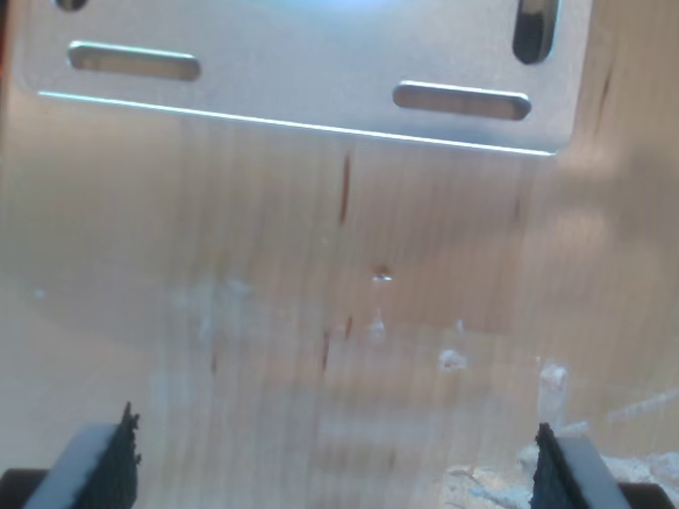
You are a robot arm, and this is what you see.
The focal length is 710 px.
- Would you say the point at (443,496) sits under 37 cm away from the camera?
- yes
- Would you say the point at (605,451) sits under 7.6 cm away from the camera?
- no
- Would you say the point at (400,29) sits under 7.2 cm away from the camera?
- no
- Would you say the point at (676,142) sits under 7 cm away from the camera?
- no
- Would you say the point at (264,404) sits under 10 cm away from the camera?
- no
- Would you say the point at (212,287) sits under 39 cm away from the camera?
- yes
